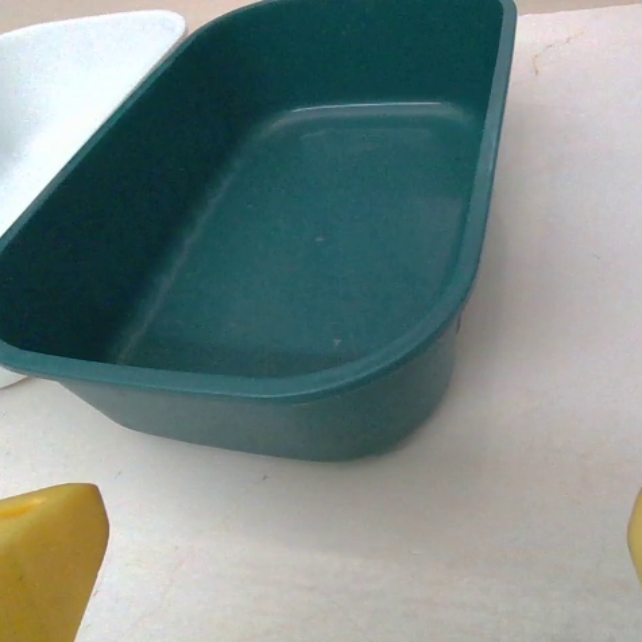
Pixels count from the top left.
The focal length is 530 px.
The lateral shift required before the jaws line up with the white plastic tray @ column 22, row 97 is 23 cm to the left.
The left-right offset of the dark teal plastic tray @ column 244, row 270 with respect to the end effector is 6 cm to the left.
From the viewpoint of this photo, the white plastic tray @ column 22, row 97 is 35 cm away.
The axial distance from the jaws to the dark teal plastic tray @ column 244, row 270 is 16 cm.
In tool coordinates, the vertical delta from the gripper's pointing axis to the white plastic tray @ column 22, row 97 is 5 cm up.
